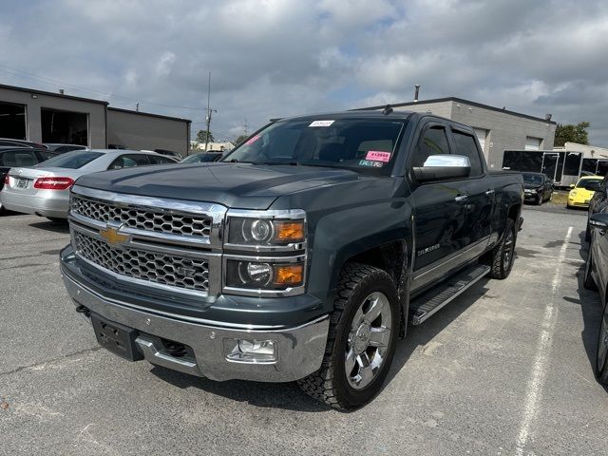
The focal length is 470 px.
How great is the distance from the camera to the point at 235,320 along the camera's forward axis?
7.41 feet

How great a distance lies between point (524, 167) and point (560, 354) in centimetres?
3065

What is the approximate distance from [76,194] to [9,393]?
1336 mm

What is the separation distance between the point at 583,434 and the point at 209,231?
2498mm

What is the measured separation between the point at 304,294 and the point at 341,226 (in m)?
0.44

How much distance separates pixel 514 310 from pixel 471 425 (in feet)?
8.88

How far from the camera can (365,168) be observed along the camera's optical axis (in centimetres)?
339

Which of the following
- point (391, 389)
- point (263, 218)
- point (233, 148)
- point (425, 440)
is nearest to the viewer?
point (263, 218)

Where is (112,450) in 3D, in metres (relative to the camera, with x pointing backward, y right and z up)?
(-2.49, -1.01, -1.18)

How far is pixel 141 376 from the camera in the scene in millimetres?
3273

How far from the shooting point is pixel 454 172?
3424 millimetres

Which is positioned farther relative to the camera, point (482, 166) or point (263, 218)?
point (482, 166)

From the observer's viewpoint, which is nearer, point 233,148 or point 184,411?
point 184,411

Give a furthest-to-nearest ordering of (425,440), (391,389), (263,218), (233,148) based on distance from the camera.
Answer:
(233,148) → (391,389) → (425,440) → (263,218)

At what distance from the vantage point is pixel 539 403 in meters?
3.15

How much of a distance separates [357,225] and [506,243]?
442 centimetres

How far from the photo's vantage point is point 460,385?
3340mm

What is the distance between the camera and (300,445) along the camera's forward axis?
259cm

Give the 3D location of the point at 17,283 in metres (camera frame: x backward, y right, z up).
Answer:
(-5.27, -3.20, -0.62)

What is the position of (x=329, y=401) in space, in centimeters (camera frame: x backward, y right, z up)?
(-274, 15, -101)

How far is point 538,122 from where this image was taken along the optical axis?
133 ft

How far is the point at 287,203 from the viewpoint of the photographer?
2.29 m

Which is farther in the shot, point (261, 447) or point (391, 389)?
point (391, 389)
